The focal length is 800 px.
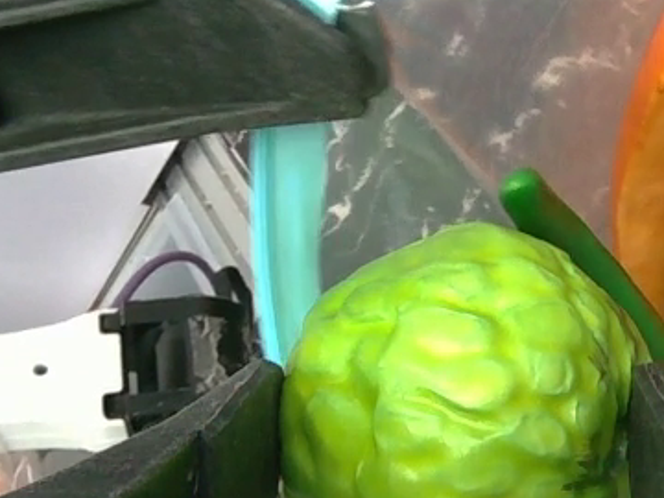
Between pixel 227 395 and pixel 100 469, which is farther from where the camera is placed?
pixel 227 395

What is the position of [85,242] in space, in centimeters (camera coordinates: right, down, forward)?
(-21.7, -0.5, 79.2)

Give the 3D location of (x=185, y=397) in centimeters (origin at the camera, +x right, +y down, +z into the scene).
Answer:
(-7.1, 7.5, 42.5)

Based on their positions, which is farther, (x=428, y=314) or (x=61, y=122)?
(x=61, y=122)

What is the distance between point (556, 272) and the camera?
0.135 metres

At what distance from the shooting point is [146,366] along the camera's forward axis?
43.3 centimetres

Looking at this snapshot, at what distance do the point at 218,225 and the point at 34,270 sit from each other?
0.194m

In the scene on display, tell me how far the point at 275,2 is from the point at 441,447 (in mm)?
72

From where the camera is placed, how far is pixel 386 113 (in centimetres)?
14.4

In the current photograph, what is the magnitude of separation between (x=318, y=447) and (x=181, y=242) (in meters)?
0.617

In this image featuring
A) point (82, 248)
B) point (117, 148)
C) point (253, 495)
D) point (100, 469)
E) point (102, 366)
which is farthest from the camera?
point (82, 248)

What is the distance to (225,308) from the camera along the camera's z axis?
461mm

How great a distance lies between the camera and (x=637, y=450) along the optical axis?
5.03 inches

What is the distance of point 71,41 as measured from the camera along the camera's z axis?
0.147m

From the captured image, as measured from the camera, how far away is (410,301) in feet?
0.427

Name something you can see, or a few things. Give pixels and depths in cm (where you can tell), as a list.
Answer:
- green stem [591, 255]
- bumpy green ball-shaped food [458, 423]: 11.7 cm

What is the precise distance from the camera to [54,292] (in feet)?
2.644

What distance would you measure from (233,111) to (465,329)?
0.054 metres
